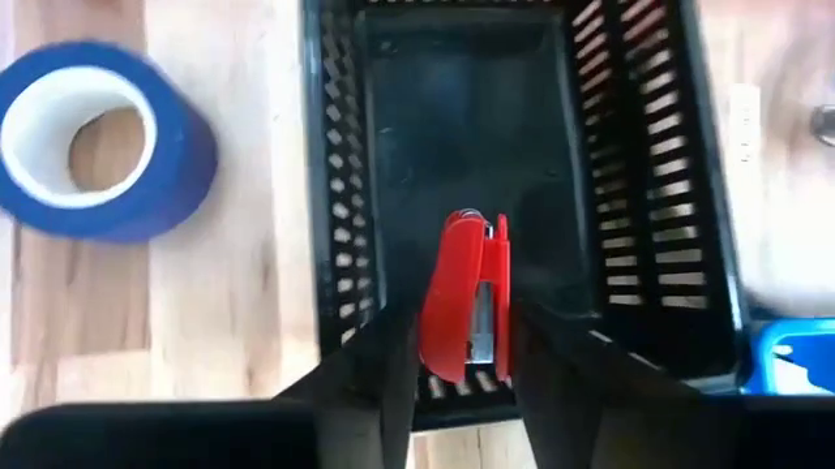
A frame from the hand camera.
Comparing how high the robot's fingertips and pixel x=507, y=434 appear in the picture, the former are higher.
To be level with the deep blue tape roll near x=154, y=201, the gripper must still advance 0.03 meters.
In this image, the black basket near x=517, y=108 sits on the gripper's right.
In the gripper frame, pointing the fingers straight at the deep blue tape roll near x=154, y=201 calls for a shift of 0.09 meters to the left and 0.02 meters up.
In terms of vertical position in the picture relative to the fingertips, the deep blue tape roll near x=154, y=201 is further up.
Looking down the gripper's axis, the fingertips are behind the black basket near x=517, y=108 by 0.07 meters.
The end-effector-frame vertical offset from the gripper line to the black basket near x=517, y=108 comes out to 0.04 meters up.
